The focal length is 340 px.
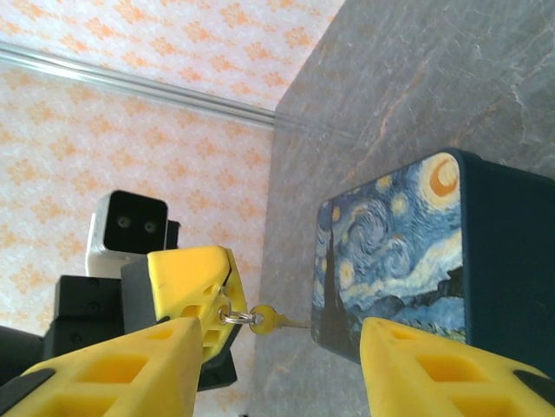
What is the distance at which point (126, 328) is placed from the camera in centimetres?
16.9

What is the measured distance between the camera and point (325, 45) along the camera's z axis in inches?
23.49

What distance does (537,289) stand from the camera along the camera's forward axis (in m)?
0.172

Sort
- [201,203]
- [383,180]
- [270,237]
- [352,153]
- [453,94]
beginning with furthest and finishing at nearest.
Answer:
[201,203] → [270,237] → [352,153] → [453,94] → [383,180]

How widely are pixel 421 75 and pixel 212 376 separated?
1.045 feet

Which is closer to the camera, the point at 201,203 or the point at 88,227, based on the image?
the point at 88,227

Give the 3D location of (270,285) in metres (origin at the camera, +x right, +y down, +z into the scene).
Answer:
(-0.020, 0.158, 0.673)

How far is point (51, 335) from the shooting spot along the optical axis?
0.166 meters

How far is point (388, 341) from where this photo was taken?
7.5 centimetres

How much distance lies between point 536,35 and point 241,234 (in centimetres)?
69.5

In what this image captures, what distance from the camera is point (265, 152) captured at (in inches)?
35.88

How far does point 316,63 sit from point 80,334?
58.6cm

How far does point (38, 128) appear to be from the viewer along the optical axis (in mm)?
743

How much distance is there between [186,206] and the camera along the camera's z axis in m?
0.811

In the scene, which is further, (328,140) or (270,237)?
(270,237)

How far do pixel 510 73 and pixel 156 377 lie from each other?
0.934 feet

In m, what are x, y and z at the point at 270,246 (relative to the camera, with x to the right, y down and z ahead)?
(-0.023, 0.086, 0.720)
